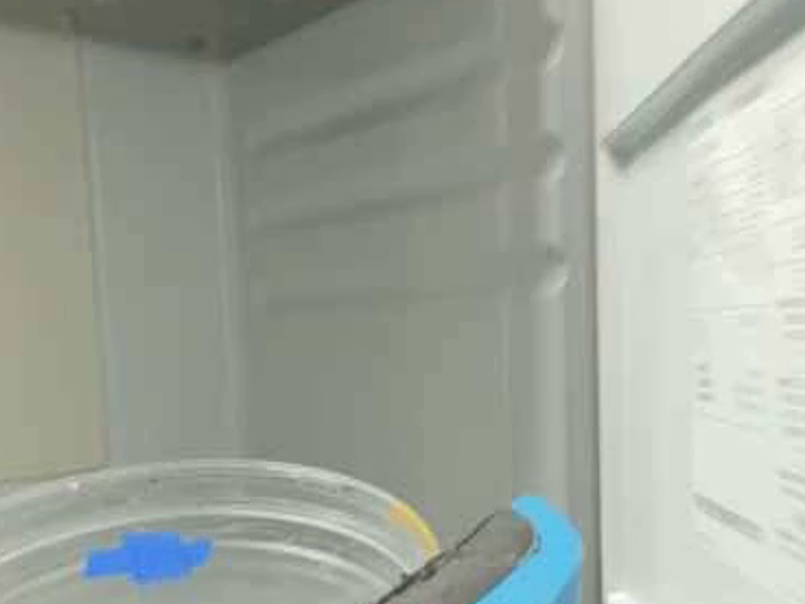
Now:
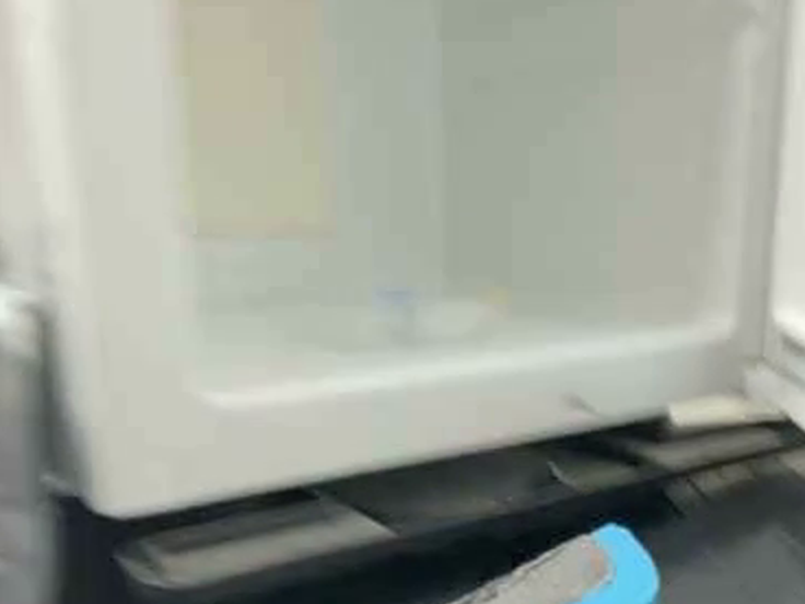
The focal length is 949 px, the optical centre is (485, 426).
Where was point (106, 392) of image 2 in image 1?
out of view
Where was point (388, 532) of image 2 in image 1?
out of view
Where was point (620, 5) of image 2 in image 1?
[421, 235]
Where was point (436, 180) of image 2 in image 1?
[239, 402]
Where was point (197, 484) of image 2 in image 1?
out of view
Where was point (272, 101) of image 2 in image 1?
[32, 325]
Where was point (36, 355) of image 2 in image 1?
out of view
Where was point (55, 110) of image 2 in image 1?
out of view
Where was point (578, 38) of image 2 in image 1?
[381, 265]
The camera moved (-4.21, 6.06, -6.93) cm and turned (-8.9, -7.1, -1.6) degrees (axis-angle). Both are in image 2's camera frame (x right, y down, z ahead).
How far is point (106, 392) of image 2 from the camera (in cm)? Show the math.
Same point in image 1: out of view, so can't triangulate
Estimated depth ~ 30.3 cm
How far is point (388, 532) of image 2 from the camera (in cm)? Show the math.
Same point in image 1: out of view, so can't triangulate
Estimated depth ~ 32.5 cm
